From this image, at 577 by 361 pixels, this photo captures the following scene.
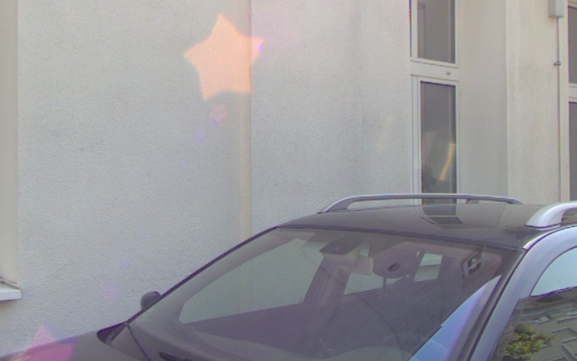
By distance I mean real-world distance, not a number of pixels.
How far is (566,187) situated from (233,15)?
190 inches

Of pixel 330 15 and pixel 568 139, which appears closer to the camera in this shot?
pixel 330 15

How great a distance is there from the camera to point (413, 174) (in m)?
6.05

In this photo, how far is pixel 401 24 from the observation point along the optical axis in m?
5.47

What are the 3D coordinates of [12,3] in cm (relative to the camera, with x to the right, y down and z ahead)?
(-127, -79, 306)

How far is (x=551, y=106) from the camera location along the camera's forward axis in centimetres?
620

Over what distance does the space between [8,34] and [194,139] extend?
1147 mm

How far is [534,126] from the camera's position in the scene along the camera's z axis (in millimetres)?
6073

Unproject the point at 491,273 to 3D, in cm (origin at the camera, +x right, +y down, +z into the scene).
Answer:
(56, 25, 209)

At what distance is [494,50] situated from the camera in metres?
5.77

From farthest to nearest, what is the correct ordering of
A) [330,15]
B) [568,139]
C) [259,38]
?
[568,139], [330,15], [259,38]

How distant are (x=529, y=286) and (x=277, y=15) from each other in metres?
2.07

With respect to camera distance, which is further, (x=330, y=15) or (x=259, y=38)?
(x=330, y=15)

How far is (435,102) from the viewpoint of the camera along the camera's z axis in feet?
20.5

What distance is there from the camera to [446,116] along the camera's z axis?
235 inches

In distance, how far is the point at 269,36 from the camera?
13.1ft

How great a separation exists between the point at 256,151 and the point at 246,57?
504 millimetres

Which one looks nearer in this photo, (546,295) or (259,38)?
(546,295)

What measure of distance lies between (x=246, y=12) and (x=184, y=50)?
17.5 inches

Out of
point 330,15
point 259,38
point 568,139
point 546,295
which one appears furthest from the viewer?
point 568,139

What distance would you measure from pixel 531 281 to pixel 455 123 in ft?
11.1

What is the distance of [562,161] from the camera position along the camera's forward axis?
7566 millimetres

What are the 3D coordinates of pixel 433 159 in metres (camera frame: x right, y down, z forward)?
(1.21, -0.17, 6.25)
